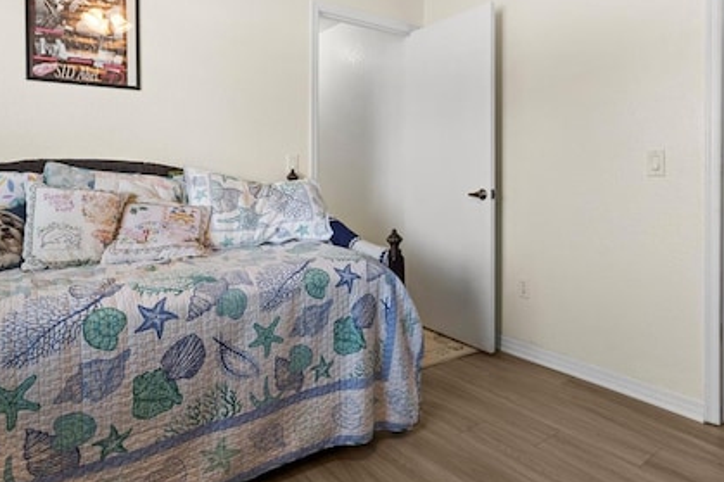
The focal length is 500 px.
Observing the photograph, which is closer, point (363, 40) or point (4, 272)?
point (4, 272)

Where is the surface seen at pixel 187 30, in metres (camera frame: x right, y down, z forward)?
(-0.87, -1.07, 2.59)

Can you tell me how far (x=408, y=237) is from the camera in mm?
3565

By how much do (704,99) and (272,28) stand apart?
2213 millimetres

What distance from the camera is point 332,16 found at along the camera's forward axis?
3035 mm

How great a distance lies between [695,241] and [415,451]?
4.94 feet

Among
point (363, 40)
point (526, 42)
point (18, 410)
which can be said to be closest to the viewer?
point (18, 410)

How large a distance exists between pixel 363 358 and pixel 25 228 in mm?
1292

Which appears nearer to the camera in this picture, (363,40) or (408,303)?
(408,303)

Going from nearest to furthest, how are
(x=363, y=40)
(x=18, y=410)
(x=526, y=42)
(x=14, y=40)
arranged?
(x=18, y=410) → (x=14, y=40) → (x=526, y=42) → (x=363, y=40)

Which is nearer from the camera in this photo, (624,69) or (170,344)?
(170,344)

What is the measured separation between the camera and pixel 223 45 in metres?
2.70

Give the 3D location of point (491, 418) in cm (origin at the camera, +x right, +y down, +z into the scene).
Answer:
(58, 78, 219)

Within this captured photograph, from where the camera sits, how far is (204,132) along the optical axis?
8.79 feet

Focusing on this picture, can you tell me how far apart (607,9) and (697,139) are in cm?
80

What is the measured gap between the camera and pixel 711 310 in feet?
6.72

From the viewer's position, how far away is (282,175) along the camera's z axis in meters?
2.94

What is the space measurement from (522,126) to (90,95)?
2.22 metres

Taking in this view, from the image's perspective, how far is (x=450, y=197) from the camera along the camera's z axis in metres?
3.15

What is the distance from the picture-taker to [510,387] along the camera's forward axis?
8.21 ft

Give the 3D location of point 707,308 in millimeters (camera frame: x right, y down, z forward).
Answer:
(1505, 293, 2062)

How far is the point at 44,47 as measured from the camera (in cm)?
226

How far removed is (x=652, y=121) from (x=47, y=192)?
254 cm
